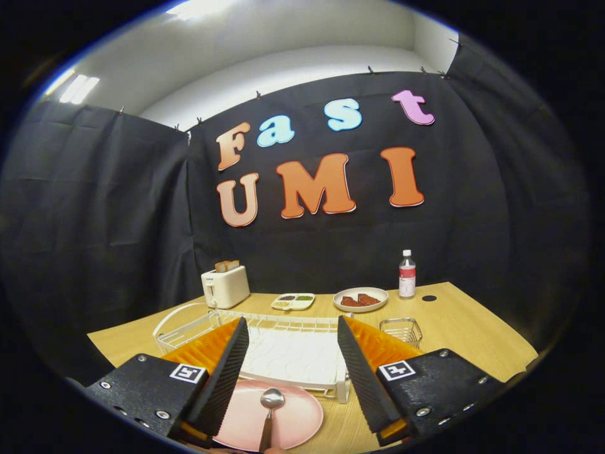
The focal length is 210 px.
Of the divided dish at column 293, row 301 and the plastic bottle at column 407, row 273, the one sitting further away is the divided dish.
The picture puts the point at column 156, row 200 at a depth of 39.9 in.
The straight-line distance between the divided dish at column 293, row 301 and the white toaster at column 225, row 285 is 10.3 in.
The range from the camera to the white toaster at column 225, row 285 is 27.1 in.
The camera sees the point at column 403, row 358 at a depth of 2.8 in.
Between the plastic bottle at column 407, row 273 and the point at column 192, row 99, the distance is 90.7 in.
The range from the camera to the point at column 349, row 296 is 28.4 in.
